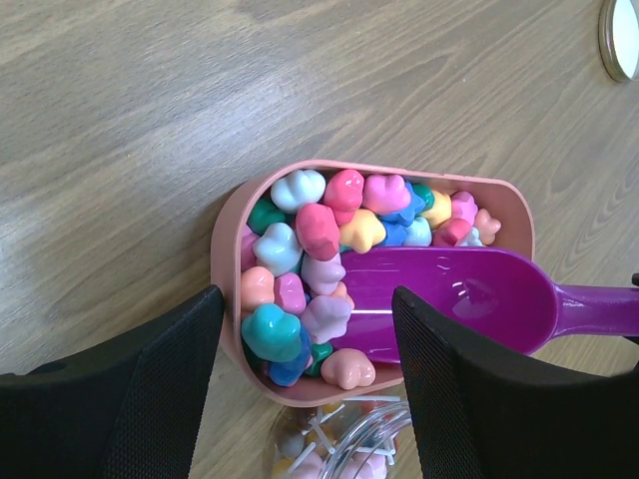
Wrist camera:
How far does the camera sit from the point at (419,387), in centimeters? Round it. Approx. 11 centimeters.
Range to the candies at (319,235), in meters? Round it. Approx. 0.15 meters.
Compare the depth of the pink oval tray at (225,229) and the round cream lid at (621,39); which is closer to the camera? The pink oval tray.
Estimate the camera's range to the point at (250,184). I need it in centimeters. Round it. Approx. 16 centimeters.
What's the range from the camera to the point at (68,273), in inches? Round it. Approx. 6 inches.
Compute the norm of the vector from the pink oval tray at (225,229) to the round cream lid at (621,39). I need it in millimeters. Approx. 413 millimeters.
